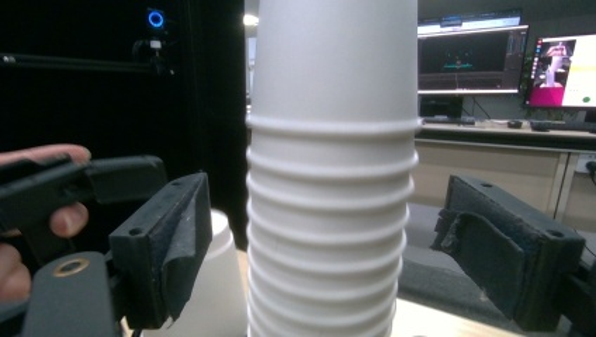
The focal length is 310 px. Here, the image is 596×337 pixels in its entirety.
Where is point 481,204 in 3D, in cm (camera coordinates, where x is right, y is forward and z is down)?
(5.1, 8.4, 1.0)

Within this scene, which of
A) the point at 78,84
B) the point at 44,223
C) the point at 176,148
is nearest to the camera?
the point at 44,223

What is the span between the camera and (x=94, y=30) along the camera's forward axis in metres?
1.17

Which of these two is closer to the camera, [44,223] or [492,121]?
[44,223]

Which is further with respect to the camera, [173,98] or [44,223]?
[173,98]

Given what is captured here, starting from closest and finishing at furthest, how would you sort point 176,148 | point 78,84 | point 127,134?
point 78,84
point 127,134
point 176,148

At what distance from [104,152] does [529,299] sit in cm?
149.4

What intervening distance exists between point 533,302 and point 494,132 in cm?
138.1

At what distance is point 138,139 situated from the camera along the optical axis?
1393 mm

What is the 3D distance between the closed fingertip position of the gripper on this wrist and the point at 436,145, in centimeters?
144.5

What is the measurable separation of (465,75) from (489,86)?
13.2 cm

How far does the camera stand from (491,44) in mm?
1560

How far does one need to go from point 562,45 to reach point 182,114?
72.00 inches

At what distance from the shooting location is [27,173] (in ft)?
0.54

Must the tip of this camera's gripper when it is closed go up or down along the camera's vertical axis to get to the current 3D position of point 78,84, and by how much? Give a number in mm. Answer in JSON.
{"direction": "up", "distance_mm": 326}

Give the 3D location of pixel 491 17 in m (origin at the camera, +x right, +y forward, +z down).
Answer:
(2.171, 3.400, -1.696)

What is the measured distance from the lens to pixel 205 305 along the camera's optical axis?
209mm

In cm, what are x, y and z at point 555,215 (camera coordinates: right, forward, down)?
(106.7, 125.4, 19.4)

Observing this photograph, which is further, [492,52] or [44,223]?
[492,52]

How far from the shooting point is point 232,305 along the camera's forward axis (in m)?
0.22

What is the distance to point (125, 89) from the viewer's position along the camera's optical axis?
1305 millimetres

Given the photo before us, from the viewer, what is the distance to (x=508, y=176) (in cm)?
130.7

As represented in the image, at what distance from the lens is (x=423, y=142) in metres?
1.42

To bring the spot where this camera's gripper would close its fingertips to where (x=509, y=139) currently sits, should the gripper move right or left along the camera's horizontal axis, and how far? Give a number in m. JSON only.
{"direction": "right", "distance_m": 0.817}

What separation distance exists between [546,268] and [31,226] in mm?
207

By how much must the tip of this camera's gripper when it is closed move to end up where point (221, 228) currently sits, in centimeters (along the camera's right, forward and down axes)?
(-6.4, 10.9, 3.7)

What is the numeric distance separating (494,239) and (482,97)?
2.11 metres
